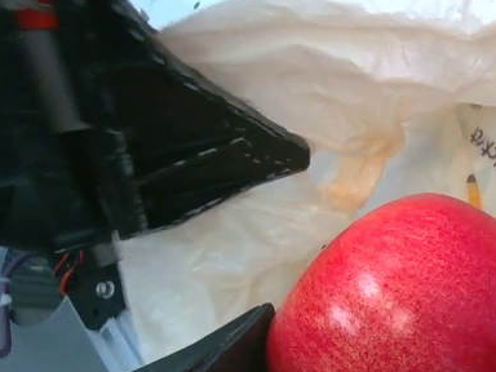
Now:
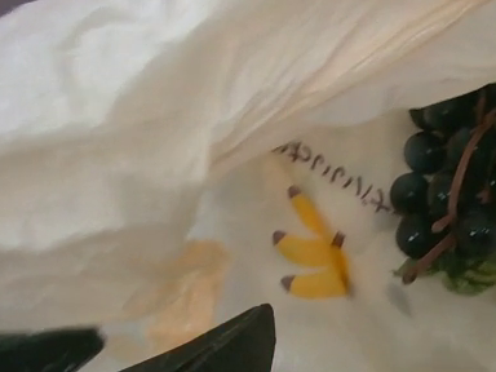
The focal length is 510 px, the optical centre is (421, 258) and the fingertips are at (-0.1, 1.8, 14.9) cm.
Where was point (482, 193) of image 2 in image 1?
out of view
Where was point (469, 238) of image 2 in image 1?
out of view
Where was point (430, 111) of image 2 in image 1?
out of view
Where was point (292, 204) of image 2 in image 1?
[466, 187]
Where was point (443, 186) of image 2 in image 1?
out of view
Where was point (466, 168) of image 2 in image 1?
out of view
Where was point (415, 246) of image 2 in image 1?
out of view
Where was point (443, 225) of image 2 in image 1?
out of view
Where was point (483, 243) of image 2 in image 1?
out of view
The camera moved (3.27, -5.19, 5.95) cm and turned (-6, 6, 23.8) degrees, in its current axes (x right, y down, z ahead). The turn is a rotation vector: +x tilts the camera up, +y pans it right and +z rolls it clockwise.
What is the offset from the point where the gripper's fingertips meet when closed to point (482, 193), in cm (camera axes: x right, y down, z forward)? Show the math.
In image 1: out of view, so can't triangulate
Depth by eye: about 18.4 cm
Right of the camera = (x - centre x) * depth / focal length = (482 - 421) * 18.4 / 510 = 2.2 cm
Down from the camera = (y - centre y) * depth / focal length = (193 - 258) * 18.4 / 510 = -2.3 cm
Offset = (right, down, depth) - fingertips = (2.2, -2.3, 18.4) - (-0.1, 1.8, 14.9) = (2.3, -4.1, 3.5) cm
Between the fingers? no
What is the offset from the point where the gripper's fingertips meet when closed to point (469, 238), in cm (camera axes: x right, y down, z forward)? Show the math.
In image 1: out of view, so can't triangulate
Depth by eye: about 17.9 cm
Right of the camera = (x - centre x) * depth / focal length = (469 - 421) * 17.9 / 510 = 1.7 cm
Down from the camera = (y - centre y) * depth / focal length = (238 - 258) * 17.9 / 510 = -0.7 cm
Offset = (right, down, depth) - fingertips = (1.7, -0.7, 17.9) - (-0.1, 1.8, 14.9) = (1.8, -2.5, 3.0) cm
Between the fingers? no
